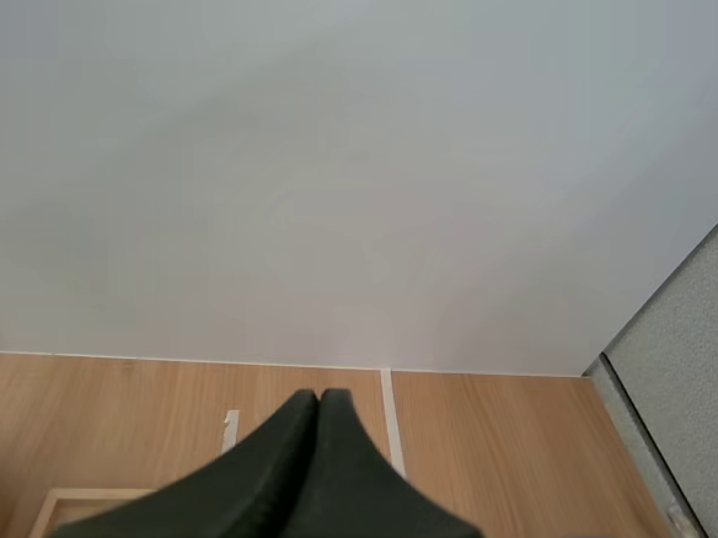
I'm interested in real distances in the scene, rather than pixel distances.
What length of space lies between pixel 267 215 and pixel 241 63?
121 mm

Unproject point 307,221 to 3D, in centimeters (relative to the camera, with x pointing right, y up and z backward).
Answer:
(-4.1, 3.8, -39.2)

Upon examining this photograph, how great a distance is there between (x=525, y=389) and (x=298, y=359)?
0.896 feet

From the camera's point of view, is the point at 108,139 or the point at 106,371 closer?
the point at 108,139

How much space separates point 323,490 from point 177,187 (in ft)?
1.105

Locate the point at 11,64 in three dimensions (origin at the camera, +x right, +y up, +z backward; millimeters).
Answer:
(-208, 123, -294)

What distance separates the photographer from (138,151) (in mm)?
340

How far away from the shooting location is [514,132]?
1.125 feet

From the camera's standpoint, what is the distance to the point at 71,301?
1.460 ft

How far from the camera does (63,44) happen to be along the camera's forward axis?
0.944 ft

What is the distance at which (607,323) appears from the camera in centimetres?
52.0

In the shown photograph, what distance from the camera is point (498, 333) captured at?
0.518 meters

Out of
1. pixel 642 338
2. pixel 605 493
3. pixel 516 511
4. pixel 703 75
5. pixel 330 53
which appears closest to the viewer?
pixel 330 53

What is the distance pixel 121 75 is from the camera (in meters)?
0.302

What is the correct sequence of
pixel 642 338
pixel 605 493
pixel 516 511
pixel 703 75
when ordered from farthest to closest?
1. pixel 642 338
2. pixel 605 493
3. pixel 516 511
4. pixel 703 75

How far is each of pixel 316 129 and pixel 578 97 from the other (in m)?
0.184

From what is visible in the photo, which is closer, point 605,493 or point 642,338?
point 605,493

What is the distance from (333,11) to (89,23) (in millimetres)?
141

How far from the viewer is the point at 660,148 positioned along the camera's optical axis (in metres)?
0.360

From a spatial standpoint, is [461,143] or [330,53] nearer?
[330,53]

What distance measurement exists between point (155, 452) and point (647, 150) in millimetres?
493

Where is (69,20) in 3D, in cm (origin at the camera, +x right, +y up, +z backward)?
(-16.5, 14.2, -27.8)

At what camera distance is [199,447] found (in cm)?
44.8
